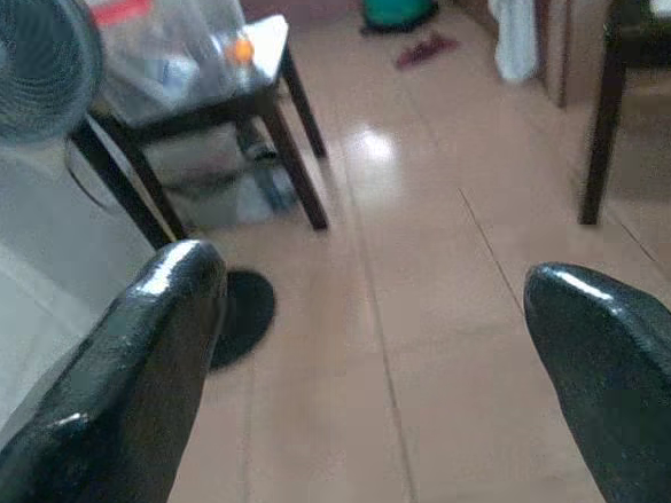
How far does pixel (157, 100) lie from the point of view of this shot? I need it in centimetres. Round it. Close to 95 cm.
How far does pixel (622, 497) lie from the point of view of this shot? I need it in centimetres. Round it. Close to 7 cm.
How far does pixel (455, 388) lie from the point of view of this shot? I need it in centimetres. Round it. Close to 87 cm.
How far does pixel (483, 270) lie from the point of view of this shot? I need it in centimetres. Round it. Close to 102 cm.
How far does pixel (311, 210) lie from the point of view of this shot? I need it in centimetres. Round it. Close to 120 cm.
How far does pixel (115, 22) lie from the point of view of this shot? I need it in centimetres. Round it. Close to 82 cm.
